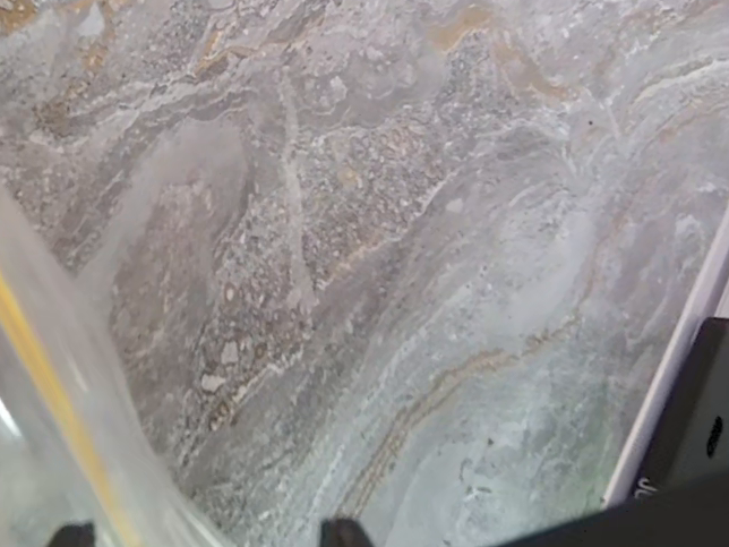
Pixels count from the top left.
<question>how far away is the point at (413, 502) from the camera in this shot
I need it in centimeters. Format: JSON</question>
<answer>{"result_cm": 21.8}</answer>
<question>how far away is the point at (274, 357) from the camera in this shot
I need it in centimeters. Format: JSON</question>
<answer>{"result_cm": 18.4}</answer>
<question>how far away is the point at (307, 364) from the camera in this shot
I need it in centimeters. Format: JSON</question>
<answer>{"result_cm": 19.1}</answer>
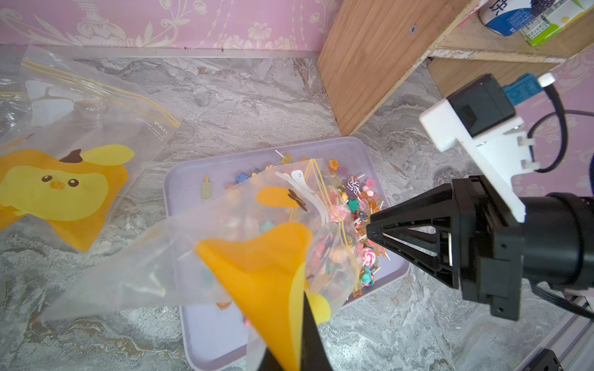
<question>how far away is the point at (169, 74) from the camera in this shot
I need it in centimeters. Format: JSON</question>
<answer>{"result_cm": 38.1}</answer>
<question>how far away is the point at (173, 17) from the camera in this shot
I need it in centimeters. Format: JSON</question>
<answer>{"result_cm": 37.3}</answer>
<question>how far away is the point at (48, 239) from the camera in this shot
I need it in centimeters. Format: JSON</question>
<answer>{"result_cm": 25.9}</answer>
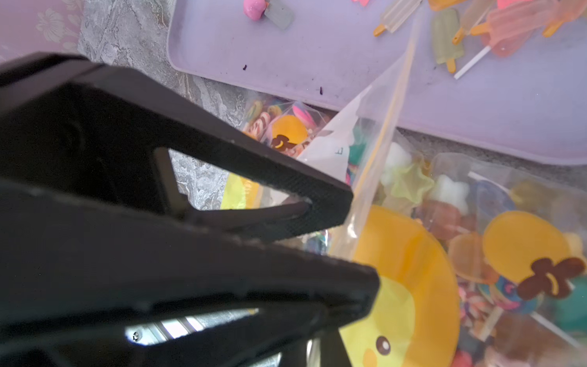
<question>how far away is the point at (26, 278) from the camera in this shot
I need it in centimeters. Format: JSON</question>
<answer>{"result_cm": 3.5}</answer>
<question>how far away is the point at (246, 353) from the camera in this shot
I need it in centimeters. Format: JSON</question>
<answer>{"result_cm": 6.3}</answer>
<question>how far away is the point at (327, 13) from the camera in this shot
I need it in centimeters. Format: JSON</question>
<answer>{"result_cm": 19.9}</answer>
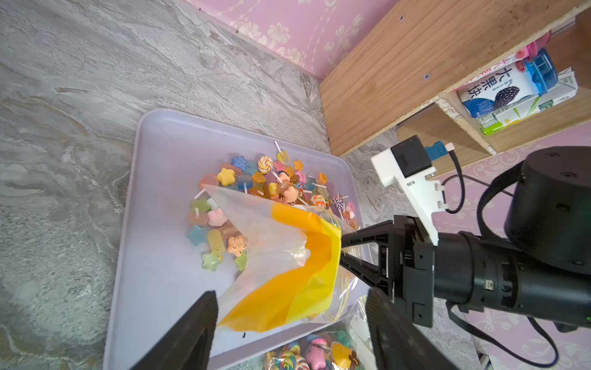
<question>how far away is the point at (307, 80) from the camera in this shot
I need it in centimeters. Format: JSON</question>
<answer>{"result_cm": 50.5}</answer>
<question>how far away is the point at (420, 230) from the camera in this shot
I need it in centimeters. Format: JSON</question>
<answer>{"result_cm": 19.6}</answer>
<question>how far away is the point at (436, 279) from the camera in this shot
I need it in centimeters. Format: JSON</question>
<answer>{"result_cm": 17.8}</answer>
